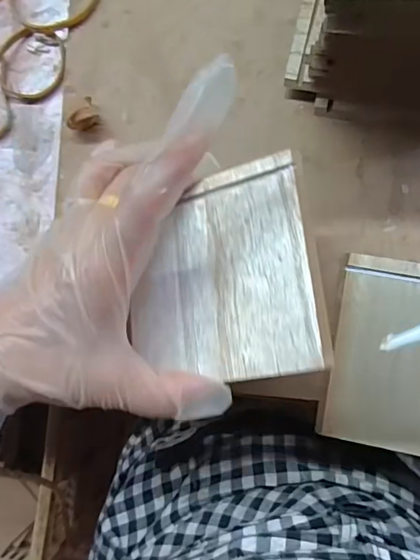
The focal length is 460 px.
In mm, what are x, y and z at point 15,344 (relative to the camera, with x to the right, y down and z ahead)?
(-84, 28, 198)

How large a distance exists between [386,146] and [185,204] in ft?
0.421

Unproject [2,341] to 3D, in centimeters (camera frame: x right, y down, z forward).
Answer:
(-9.0, 2.7, 19.9)

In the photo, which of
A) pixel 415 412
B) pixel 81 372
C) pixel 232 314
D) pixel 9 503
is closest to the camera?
pixel 81 372

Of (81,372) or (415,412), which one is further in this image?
(415,412)

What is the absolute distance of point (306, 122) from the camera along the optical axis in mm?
285

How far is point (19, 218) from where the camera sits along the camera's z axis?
31.5cm

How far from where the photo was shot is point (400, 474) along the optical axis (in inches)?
11.85

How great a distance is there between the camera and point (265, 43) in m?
0.293

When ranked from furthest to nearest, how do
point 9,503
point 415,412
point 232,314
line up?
point 9,503, point 415,412, point 232,314

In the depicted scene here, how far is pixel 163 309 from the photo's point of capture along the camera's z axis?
0.244 metres

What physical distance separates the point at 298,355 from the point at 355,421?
0.294 ft

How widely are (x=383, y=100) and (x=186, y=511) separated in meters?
0.294

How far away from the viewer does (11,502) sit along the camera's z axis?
0.834m

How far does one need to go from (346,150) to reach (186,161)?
0.135m

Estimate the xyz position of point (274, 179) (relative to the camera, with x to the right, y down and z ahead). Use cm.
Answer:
(3.2, -5.0, 22.8)

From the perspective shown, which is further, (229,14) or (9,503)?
(9,503)

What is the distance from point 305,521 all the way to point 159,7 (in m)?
0.337

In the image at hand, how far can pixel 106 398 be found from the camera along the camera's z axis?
0.203 meters

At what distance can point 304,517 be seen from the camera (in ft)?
0.884

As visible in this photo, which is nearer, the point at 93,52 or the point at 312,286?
the point at 312,286

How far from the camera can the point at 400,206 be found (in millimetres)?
273

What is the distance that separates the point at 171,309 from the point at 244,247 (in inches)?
2.01
